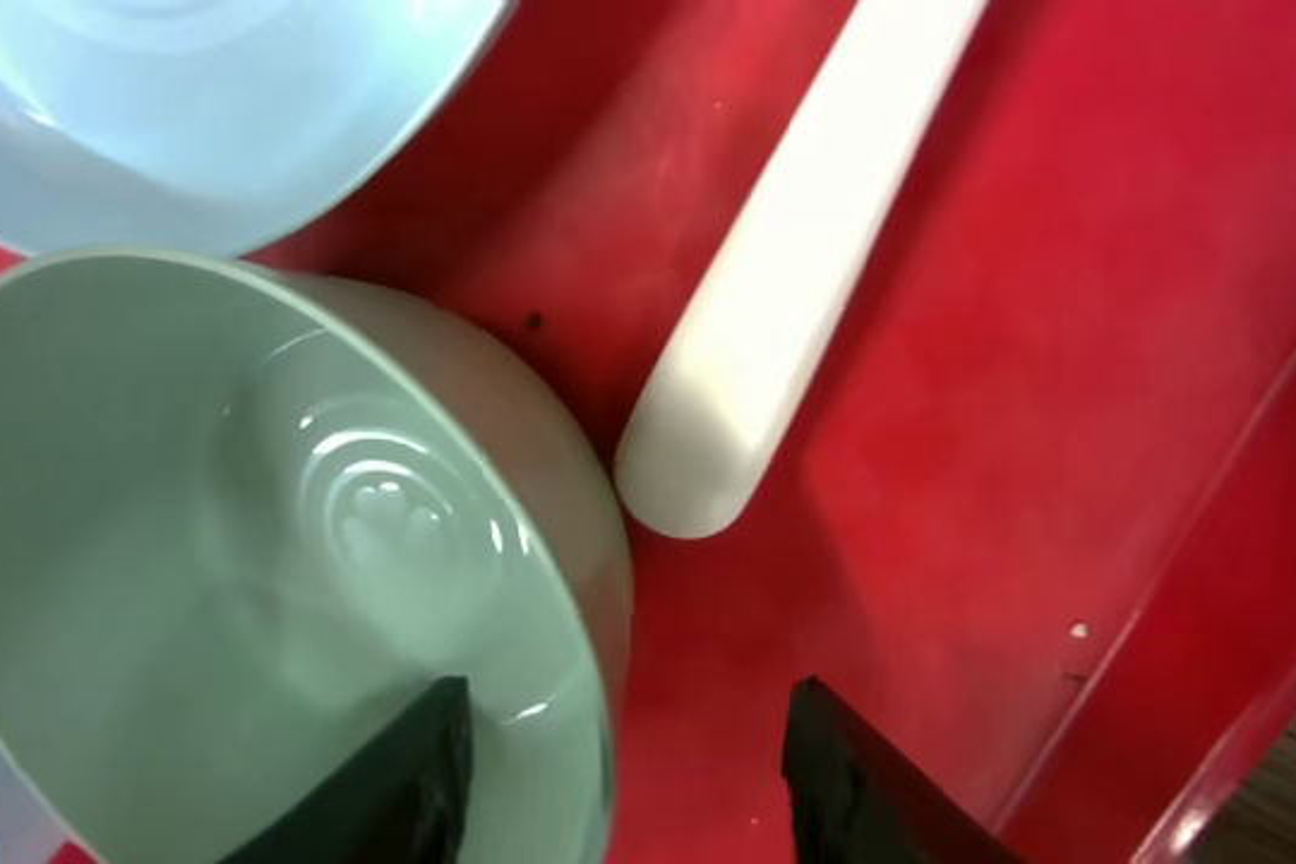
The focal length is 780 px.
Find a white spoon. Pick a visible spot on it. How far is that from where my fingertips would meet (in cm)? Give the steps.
Where the fingertips would meet: pixel (626, 715), depth ~ 9.5 cm
White spoon: pixel (793, 289), depth ~ 10.0 cm
Forward = object depth - fingertip depth = 10.0 - 9.5 = 0.5 cm
Right of the fingertips ~ 2.1 cm
Down from the fingertips ~ -5.3 cm
Straight-line distance = sqrt(forward**2 + right**2 + down**2) = sqrt(0.5**2 + 2.1**2 + (-5.3)**2) = 5.7 cm
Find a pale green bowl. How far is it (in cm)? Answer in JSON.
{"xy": [183, 553], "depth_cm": 14.9}
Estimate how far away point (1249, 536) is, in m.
0.10
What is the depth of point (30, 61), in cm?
14.2
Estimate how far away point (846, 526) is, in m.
0.12
